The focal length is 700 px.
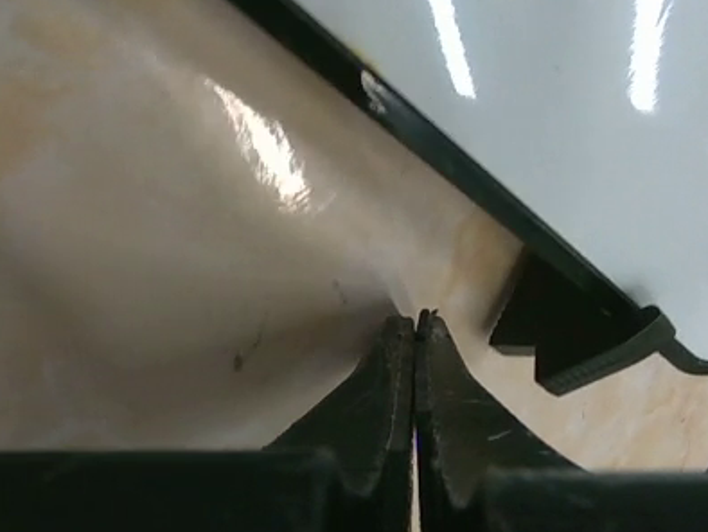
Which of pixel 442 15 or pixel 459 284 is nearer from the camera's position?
pixel 442 15

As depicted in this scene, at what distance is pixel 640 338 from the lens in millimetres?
147

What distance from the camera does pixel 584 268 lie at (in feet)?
0.452

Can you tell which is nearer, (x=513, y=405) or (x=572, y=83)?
(x=572, y=83)

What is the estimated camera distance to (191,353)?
4.91 inches

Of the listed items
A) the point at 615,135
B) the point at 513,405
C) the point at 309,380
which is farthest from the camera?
the point at 513,405

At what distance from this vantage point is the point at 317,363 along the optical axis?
0.142 m

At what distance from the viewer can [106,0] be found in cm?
10.0

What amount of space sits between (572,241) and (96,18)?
0.090 m

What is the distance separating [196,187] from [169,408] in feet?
0.128

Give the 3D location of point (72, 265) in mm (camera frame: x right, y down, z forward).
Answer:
(-42, 0, 109)

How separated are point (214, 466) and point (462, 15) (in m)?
0.076

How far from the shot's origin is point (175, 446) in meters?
0.128

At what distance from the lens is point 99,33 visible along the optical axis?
101mm

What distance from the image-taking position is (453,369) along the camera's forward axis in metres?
0.110

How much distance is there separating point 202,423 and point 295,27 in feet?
0.242

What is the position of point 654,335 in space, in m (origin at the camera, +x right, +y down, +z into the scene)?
(0.065, 0.015, 0.148)

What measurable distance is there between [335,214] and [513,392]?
0.079 m

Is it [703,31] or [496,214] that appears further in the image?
[496,214]

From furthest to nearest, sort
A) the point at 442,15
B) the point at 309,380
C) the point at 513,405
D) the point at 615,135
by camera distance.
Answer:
the point at 513,405
the point at 309,380
the point at 615,135
the point at 442,15

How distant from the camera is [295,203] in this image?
0.420 feet

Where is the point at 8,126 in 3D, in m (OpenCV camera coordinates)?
(-0.047, -0.019, 0.098)
